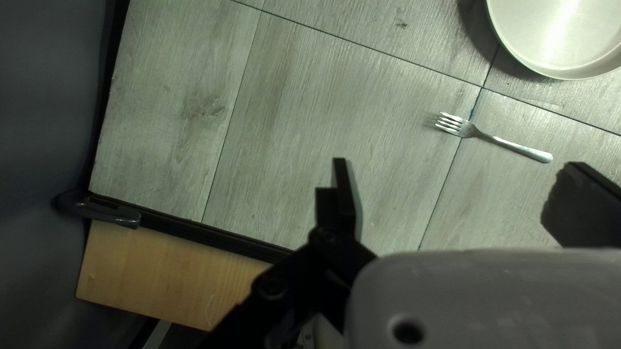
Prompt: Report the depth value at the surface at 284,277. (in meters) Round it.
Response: 0.10 m

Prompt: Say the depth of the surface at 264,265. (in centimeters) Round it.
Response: 50 cm

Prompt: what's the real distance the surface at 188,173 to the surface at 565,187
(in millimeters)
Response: 424 mm

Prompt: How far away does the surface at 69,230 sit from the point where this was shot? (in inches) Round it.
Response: 18 in

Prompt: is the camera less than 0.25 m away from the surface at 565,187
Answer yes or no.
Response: yes

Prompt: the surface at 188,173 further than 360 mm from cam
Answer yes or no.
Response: yes

